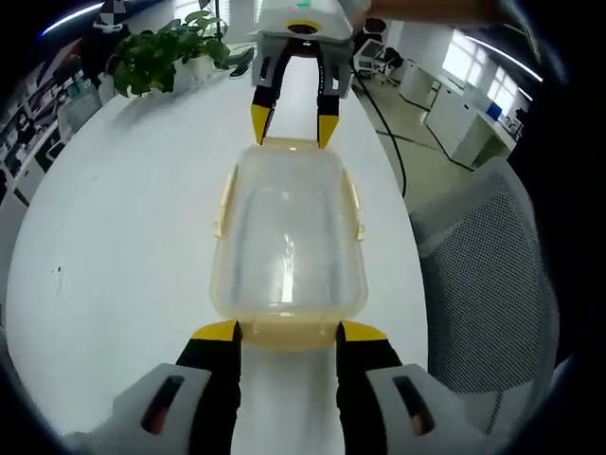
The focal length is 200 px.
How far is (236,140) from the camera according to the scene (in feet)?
1.030

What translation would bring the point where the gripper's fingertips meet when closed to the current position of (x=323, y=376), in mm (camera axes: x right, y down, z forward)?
(27, 95, 33)

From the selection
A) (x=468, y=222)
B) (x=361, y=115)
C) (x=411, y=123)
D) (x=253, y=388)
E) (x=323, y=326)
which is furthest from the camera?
(x=411, y=123)

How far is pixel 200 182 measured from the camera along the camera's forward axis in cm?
26.1

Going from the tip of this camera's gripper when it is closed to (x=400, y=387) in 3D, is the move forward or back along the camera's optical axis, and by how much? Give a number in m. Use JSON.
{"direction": "back", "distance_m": 0.079}

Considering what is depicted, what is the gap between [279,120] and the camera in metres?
0.356

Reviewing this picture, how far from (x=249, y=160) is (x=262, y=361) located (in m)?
0.219

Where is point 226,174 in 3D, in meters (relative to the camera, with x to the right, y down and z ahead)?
(-0.104, -0.079, 0.271)

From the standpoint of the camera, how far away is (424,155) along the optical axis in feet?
5.981

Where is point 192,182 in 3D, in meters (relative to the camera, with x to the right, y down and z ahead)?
(-0.155, -0.068, 0.260)

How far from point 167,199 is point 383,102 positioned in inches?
127.32

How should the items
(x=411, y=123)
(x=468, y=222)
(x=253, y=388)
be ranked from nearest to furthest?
(x=253, y=388)
(x=468, y=222)
(x=411, y=123)

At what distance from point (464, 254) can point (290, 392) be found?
263 mm

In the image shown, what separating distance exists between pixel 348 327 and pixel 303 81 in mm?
657

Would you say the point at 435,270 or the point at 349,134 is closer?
the point at 435,270

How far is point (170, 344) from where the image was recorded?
15.4 centimetres

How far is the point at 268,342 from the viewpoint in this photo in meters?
0.108

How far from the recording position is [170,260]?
20.1 centimetres

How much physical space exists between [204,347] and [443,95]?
3.071 meters

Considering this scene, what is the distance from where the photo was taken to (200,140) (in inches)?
12.23

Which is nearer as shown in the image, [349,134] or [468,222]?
[468,222]

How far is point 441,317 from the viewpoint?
0.667ft

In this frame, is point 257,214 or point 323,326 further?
point 257,214

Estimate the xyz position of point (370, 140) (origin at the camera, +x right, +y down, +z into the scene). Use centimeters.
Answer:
(14.5, -17.7, 35.6)

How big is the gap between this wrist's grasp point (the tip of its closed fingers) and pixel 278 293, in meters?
0.046

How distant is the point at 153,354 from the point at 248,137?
1.157 ft

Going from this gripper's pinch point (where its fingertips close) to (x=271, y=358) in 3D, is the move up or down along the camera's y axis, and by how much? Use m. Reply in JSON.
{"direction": "down", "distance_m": 0.074}
